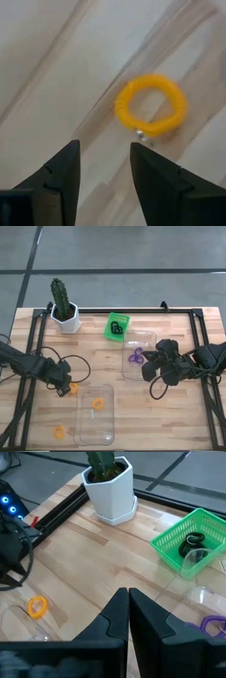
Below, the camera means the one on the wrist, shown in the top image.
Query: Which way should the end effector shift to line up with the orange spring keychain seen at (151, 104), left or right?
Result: Right.
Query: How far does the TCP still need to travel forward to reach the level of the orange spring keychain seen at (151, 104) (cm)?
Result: About 6.3 centimetres.
